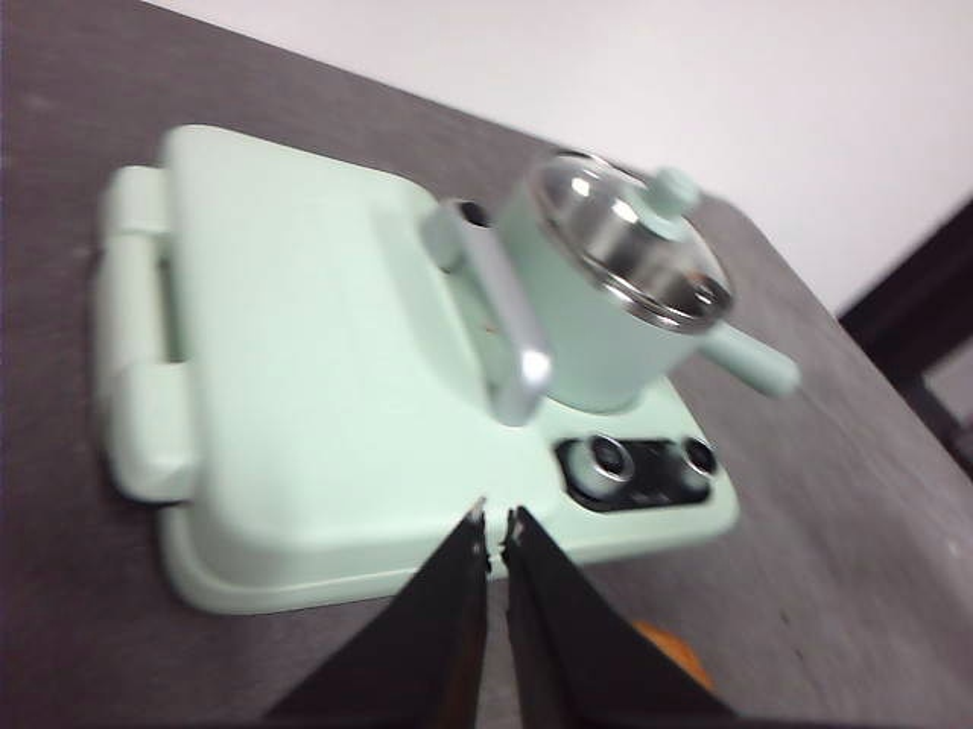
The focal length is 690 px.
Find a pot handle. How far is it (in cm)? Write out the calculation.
Location: (768, 371)
Endpoints: (740, 379), (761, 342)
Size in pixels = √((761 − 740)² + (379 − 342)²) = 43 px
Actual size ≈ 2.9 cm
Depth = focal length × actual size / size in pixels = 690 × 2.9 / 43 = 46.5 cm
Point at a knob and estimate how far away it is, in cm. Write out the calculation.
Location: (599, 462)
Endpoints: (574, 441), (620, 488)
Size in pixels = √((620 − 574)² + (488 − 441)²) = 66 px
Actual size ≈ 3.6 cm
Depth = focal length × actual size / size in pixels = 690 × 3.6 / 66 = 37.6 cm
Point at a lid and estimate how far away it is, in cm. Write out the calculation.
Location: (624, 228)
Endpoints: (568, 152), (721, 318)
Size in pixels = √((721 − 568)² + (318 − 152)²) = 226 px
Actual size ≈ 14.5 cm
Depth = focal length × actual size / size in pixels = 690 × 14.5 / 226 = 44.3 cm
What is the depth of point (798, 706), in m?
0.447
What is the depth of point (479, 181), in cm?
70.5
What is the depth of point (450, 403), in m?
0.328
